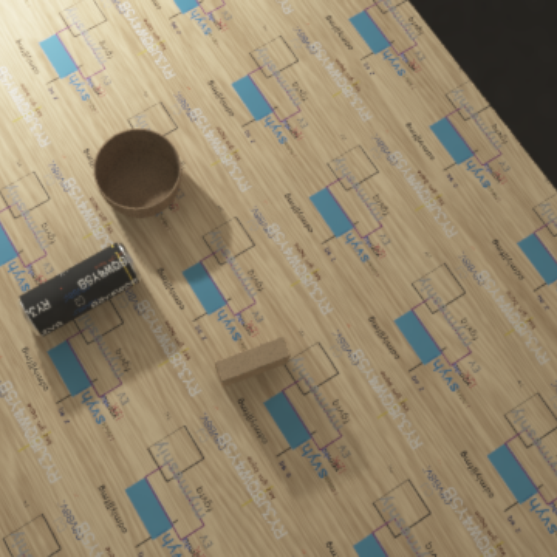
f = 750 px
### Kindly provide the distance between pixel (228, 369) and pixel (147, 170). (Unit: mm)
around 275 millimeters

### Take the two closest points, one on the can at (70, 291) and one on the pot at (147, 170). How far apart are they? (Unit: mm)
around 37 millimeters

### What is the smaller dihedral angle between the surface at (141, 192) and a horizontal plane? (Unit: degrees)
around 0°

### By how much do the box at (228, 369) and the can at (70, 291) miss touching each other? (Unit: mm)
around 130 millimeters

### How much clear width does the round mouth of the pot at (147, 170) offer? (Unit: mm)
around 98 millimeters

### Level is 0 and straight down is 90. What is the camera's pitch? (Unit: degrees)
around 74°

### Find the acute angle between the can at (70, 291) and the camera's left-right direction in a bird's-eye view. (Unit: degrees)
around 32°

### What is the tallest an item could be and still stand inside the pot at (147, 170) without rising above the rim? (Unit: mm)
around 46 millimeters

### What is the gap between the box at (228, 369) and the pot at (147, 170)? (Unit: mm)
around 194 millimeters

